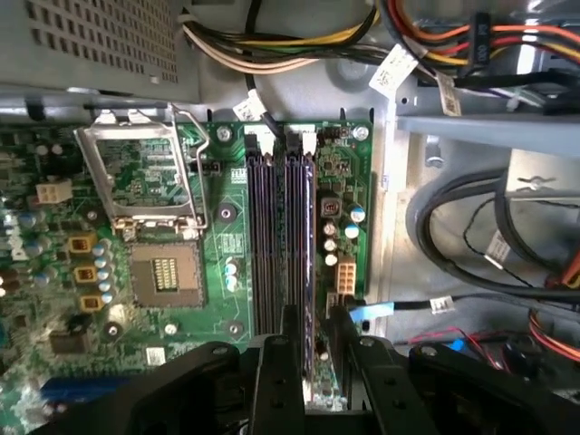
Estimate depth: the ram near <309, 263>. I need it in millimeters.
Answer: 190
In this picture, how far from the camera is the motherboard near <163, 208>? I need it in millimeters.
Answer: 191
the depth at the bare processor socket near <163, 271>? I need it in millimeters.
Answer: 209
Looking at this photo, what's the depth of the spot at pixel <233, 123>? I need it in millimeters.
Answer: 186
If I'm looking through this camera, how far away is the spot at pixel <434, 192>? I need it in millimeters.
Answer: 214
How far away does the spot at pixel <408, 217> sit from the point where this was shot? I need it in millimeters.
Answer: 219
I want to know how far the motherboard near <163, 208> is from the bare processor socket near <163, 271>. I need it in millimeters.
Answer: 41
How far is the spot at pixel <233, 123> to the ram near <309, 263>? I need it in millimeters.
Answer: 83
